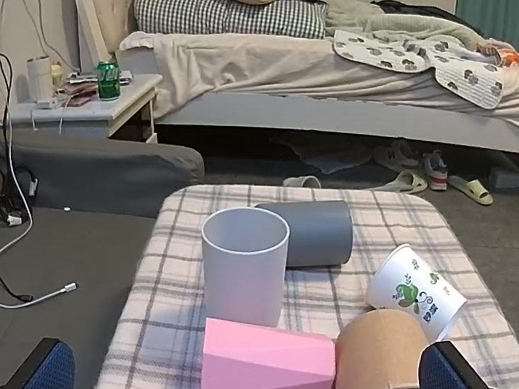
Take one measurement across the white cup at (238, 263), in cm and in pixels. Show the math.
Physical size ≈ 6.3 cm
Opposite edges: (203, 260), (284, 268)
Apparent size = √((284 − 203)² + (268 − 260)²) = 81 px
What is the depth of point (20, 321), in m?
0.625
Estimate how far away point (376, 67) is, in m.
1.442
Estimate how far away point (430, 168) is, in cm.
171.9
